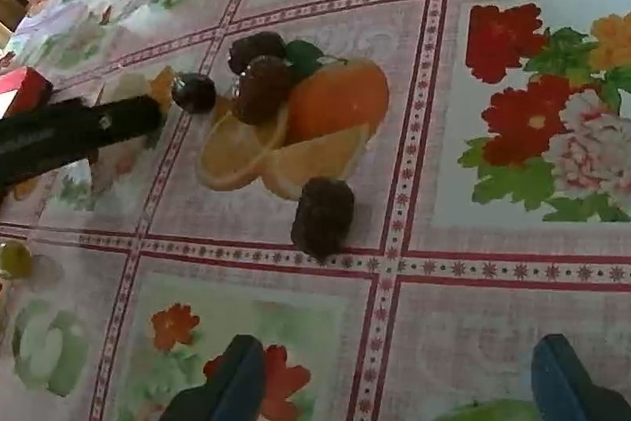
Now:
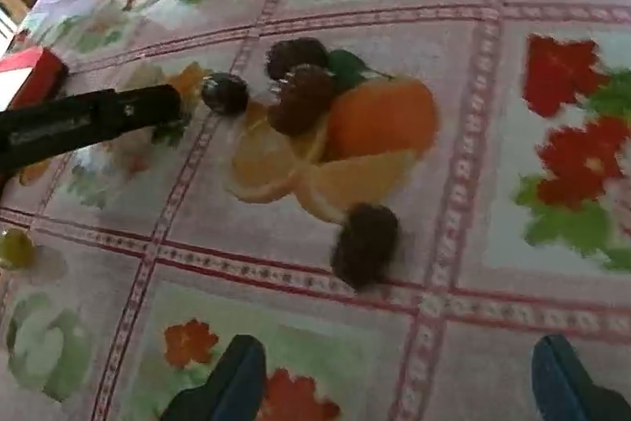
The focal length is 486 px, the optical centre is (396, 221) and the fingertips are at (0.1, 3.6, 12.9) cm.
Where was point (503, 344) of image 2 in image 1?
[457, 300]
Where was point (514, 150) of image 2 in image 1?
[460, 116]
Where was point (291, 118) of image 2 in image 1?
[253, 109]
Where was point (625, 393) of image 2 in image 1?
[581, 342]
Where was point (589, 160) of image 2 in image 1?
[533, 119]
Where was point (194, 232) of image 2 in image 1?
[174, 224]
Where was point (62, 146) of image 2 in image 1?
[47, 160]
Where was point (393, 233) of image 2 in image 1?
[350, 206]
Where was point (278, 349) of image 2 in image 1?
[253, 323]
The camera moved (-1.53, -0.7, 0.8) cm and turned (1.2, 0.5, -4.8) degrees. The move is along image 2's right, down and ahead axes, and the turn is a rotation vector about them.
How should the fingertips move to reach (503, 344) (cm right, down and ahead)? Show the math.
Same point in image 1: (457, 300)
Lens distortion: too large to triangulate
Depth by eye ≈ 12.8 cm
Right of the camera ≈ 2.9 cm
Down from the camera ≈ 3.4 cm
From the fingertips = (right, down, depth) − fingertips = (2.9, 3.4, 12.8) − (0.1, 3.6, 12.9) = (2.8, -0.2, -0.1) cm
Between the fingers? maybe
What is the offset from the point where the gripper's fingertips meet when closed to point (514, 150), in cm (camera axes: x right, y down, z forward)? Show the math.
Same point in image 1: (460, 116)
Lens distortion: small
With the camera's turn undone = (460, 116) rotated by (-1.2, -0.5, 4.8) degrees = (464, 132)
Shift in x = 464 − 514 = -50 px
Pixels from centre = 464 − 396 = 68 px
Depth = (focal length × move right − pixels from centre × move ahead) ÷ shift = (486 × (-1.53) − 68 × 0.8) ÷ (-50) = (-743.58 − 54.4) ÷ (-50) = -797.98 ÷ (-50) = 16.0 cm
Right of the camera = (x − centre x) × depth ÷ focal length = (514 − 396) × 16.0 ÷ 486 = 3.9 cm
Down from the camera = (y − centre y) × depth ÷ focal length = (150 − 221) × 16.0 ÷ 486 = -2.3 cm
From the fingertips = (right, down, depth) − fingertips = (3.9, -2.3, 16.0) − (0.1, 3.6, 12.9) = (3.8, -5.9, 3.1) cm
Between the fingers? no
